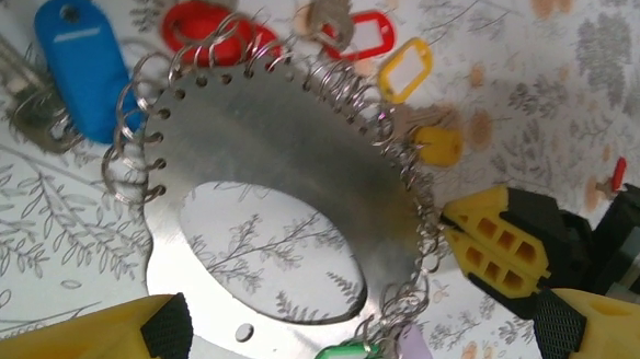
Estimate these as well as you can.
Imagine a barrier running down the left edge of the frame. Which would be nearer to it sideways, the red tag @ [374, 36] or the blue key @ [79, 44]?
Answer:
The blue key
In a mirrored copy of this image, which would be further left, the blue key @ [79, 44] or the red tag @ [374, 36]?
Answer:
The red tag
First claim: the blue key @ [79, 44] is nearer the camera than the red tag @ [374, 36]. Second claim: the red tag @ [374, 36] is nearer the camera than the blue key @ [79, 44]. Which is true, the second claim or the first claim?
Answer:
The first claim
